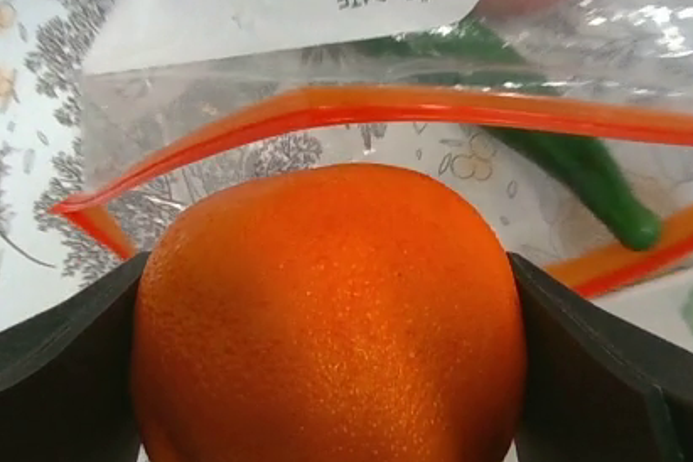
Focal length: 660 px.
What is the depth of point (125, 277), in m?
0.12
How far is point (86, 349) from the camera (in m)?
0.10
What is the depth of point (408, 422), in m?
0.09
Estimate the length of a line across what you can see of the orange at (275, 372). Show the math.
Physical span ≈ 6.5 cm
Endpoints: (133, 393), (523, 338)
Apparent span = √((523 - 133)² + (393 - 338)²) = 394 px
